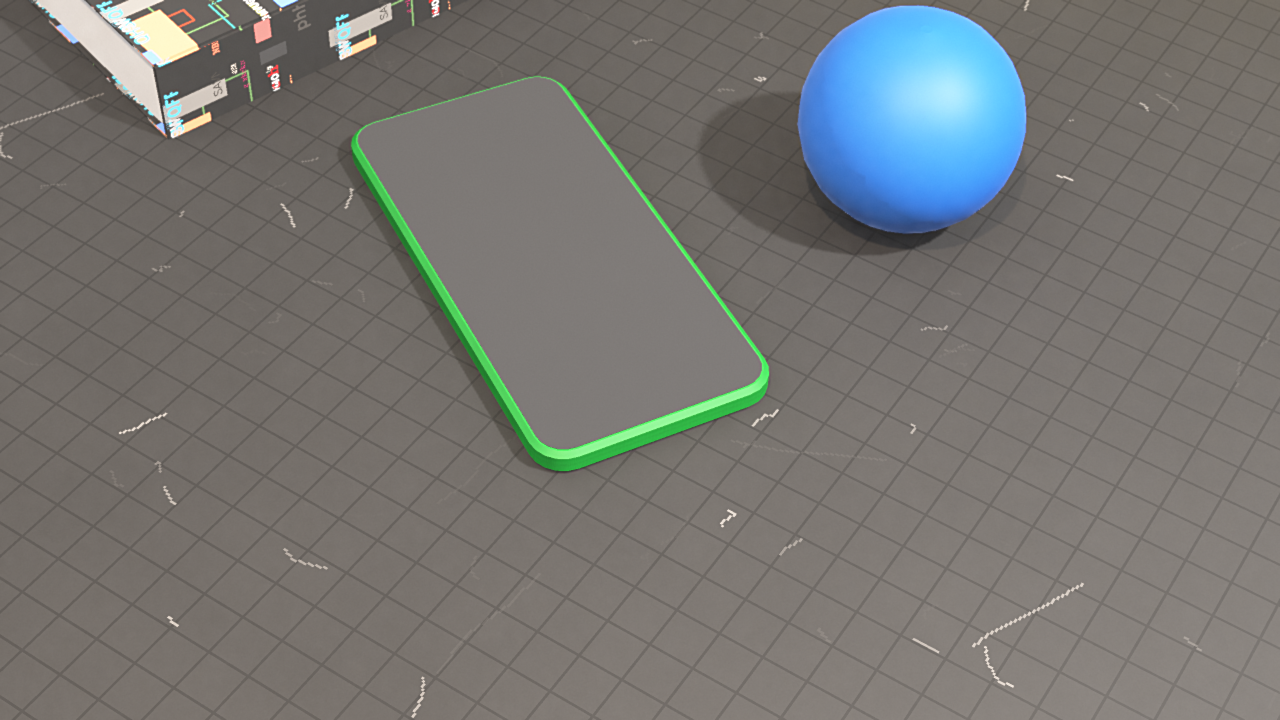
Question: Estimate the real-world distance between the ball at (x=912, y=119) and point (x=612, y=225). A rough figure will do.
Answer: 0.10 m

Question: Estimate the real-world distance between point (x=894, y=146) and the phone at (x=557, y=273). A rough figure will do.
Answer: 0.10 m

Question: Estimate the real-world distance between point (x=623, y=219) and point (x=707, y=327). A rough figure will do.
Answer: 0.05 m

